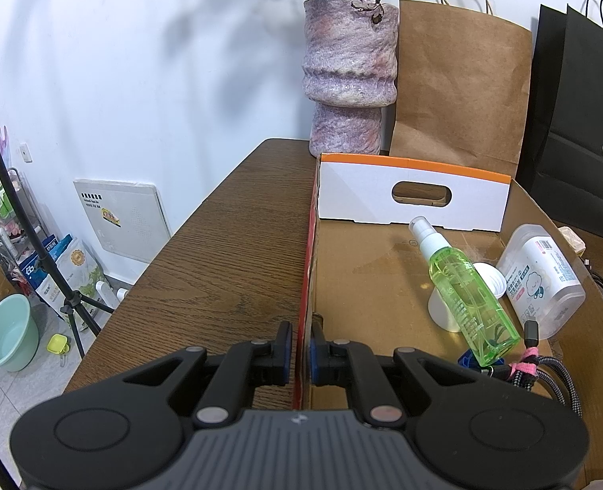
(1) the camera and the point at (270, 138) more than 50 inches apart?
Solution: no
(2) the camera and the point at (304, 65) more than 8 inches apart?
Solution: yes
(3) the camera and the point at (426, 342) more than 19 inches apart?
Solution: no
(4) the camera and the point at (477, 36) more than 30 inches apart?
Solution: no
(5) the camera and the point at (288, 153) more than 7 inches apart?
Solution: yes
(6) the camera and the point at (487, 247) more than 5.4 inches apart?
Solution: yes
